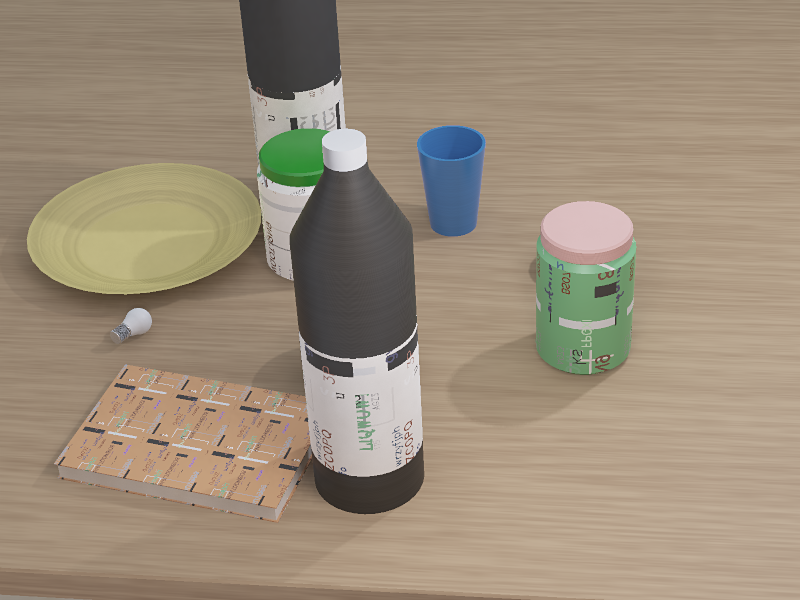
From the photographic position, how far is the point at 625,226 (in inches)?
50.75

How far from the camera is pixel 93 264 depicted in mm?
1502

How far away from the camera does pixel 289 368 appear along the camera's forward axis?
1368 millimetres

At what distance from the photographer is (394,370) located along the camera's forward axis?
45.07 inches

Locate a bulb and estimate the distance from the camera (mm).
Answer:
[132, 325], 1399 mm

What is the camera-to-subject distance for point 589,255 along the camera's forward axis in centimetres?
126.5

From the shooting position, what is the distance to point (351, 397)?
1149 mm

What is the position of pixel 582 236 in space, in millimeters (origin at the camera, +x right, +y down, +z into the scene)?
(149, -52, 1280)

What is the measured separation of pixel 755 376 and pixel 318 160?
428 mm

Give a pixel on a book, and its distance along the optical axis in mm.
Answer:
[193,443], 1271 mm

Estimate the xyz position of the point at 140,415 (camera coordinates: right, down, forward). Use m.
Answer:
(-0.215, 0.096, 1.302)

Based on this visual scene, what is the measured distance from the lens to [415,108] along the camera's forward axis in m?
1.72

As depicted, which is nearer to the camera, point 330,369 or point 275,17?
point 330,369

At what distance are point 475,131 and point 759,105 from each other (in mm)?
375

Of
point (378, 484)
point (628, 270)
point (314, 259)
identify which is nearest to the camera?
point (314, 259)

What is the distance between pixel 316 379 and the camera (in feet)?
3.79

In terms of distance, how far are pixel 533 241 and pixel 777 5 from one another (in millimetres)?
577

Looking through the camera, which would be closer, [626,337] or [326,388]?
[326,388]

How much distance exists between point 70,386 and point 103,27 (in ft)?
2.27
